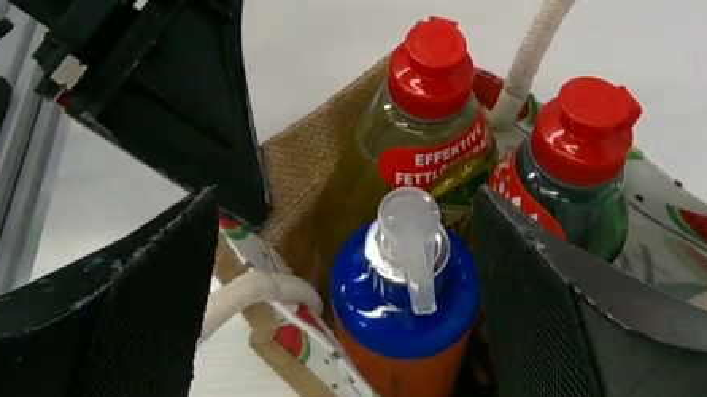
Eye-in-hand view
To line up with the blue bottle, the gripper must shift right.
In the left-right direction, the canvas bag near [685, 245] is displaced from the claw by 132 mm right.
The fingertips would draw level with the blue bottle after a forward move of 10 mm.
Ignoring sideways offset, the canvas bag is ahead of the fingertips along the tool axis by 37 mm.
